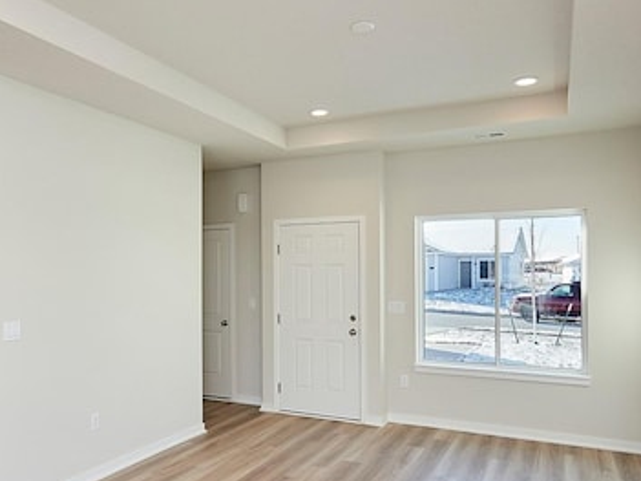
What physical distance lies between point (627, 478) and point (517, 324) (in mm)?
1603

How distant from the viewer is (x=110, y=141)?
164 inches

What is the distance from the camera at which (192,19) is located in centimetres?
317

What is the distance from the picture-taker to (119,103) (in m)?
3.94

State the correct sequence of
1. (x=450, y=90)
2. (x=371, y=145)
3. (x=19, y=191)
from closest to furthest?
(x=19, y=191) → (x=450, y=90) → (x=371, y=145)

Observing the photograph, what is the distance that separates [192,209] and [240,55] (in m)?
1.82

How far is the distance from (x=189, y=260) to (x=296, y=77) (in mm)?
1947

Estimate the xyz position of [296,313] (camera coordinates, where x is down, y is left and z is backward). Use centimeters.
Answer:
(79, 28, -603)

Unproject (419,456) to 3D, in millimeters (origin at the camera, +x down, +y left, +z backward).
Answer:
(1795, -798, -4714)

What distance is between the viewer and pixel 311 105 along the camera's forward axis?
16.0ft

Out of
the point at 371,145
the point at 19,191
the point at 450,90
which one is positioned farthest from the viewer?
the point at 371,145

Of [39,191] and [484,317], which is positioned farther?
[484,317]

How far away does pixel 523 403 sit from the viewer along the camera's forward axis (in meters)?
5.37

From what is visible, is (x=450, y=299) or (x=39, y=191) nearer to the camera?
(x=39, y=191)

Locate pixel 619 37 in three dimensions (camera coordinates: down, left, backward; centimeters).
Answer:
(-105, -154, -320)

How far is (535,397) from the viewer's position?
5338mm

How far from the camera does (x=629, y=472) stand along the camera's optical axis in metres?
4.48

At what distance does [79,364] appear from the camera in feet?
12.5

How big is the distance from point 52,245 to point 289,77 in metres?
2.06

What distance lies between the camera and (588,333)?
520cm

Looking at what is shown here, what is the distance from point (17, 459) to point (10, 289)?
3.54 feet

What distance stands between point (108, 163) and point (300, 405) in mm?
3255

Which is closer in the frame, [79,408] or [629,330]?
[79,408]
